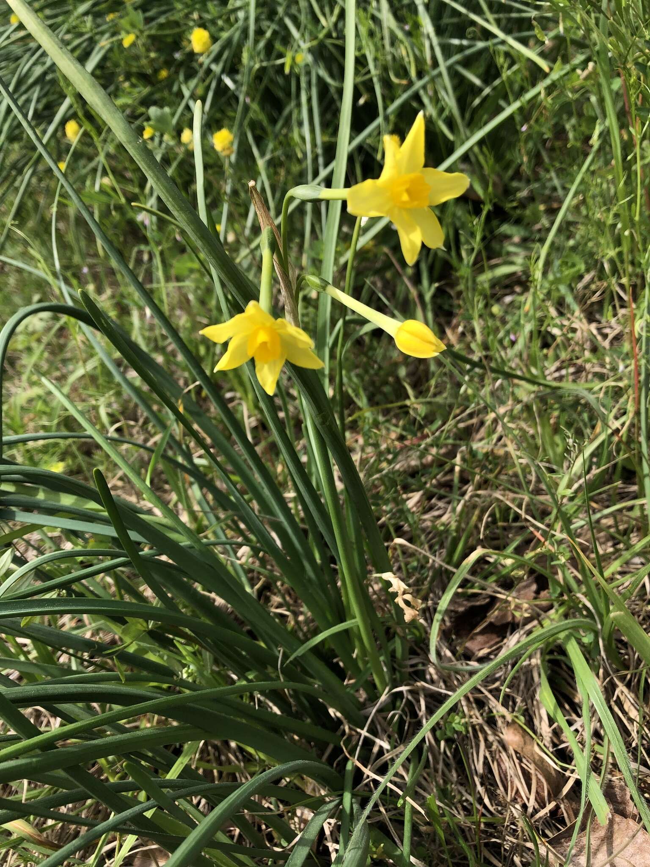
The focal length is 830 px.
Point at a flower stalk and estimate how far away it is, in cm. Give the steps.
Position in the image: (267, 269)
Opposite edges: (265, 312), (268, 228)
Size in pixels = √((268 - 265)² + (312 - 228)²) = 84 px
Physical size ≈ 2.2 cm
Distance from the camera = focal length · physical size / size in pixels = 830 · 2.2 / 84 = 21.7 cm
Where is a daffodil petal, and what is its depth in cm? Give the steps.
Position in the image: (413, 147)
Opposite edges: (406, 173), (422, 112)
Size in pixels = √((422 - 406)² + (173 - 112)²) = 63 px
Physical size ≈ 1.6 cm
Distance from the camera = focal length · physical size / size in pixels = 830 · 1.6 / 63 = 21.1 cm
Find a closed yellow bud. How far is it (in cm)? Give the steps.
Position in the image: (418, 340)
Opposite edges: (397, 329), (441, 351)
Size in pixels = √((441 - 397)² + (351 - 329)²) = 49 px
Physical size ≈ 1.3 cm
Distance from the camera = focal length · physical size / size in pixels = 830 · 1.3 / 49 = 22.0 cm
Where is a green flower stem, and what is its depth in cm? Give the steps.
Position in the image: (346, 554)
Opposite edges: (309, 413), (380, 692)
Size in pixels = √((380 - 309)² + (692 - 413)²) = 288 px
Physical size ≈ 9.8 cm
Distance from the camera = focal length · physical size / size in pixels = 830 · 9.8 / 288 = 28.2 cm
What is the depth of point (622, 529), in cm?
35.9
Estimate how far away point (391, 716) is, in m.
0.33
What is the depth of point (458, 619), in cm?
36.1
